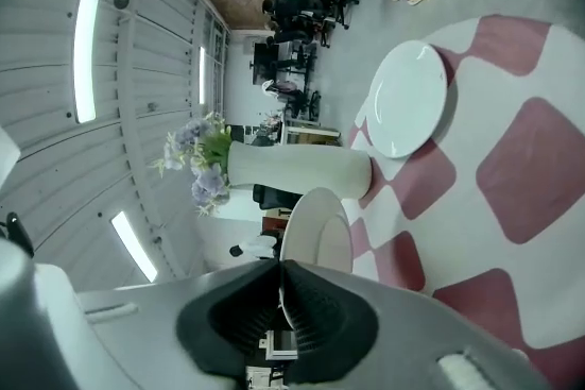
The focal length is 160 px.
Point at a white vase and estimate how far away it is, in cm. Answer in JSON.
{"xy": [290, 168], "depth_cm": 24.8}
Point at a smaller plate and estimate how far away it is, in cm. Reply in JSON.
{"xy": [408, 90], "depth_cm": 14.4}
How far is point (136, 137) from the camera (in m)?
1.648
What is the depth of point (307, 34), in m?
2.245
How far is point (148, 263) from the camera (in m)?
1.688
